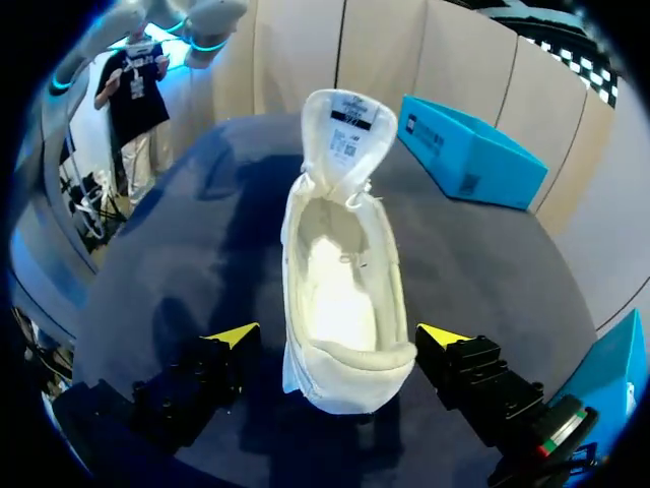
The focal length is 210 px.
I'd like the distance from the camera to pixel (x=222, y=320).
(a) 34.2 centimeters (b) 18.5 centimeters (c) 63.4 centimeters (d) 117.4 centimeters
(b)
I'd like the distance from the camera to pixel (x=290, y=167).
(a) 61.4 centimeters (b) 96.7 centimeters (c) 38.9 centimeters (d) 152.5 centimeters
(c)
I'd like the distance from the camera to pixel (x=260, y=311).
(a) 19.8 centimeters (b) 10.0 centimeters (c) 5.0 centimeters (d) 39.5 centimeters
(a)
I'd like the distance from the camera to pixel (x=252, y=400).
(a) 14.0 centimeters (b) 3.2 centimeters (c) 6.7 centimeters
(a)
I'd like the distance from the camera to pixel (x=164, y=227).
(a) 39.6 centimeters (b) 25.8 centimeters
(b)
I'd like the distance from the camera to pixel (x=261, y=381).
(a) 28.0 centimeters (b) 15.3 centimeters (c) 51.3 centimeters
(b)
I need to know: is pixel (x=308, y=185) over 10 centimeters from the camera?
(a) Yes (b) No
(a)
